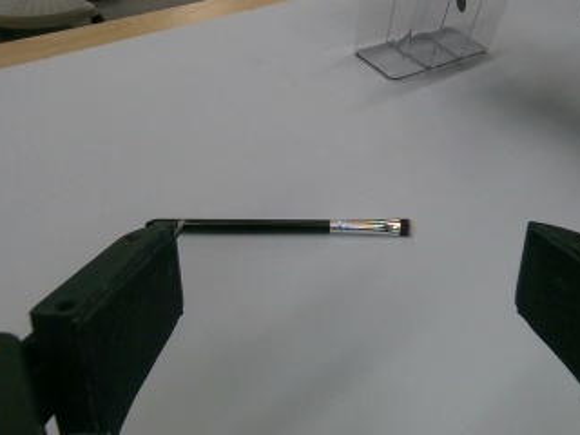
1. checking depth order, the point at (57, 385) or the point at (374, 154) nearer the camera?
the point at (57, 385)
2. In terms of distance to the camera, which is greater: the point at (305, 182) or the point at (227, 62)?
the point at (227, 62)
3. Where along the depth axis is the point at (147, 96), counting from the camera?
307 mm
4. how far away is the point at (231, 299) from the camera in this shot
195 mm
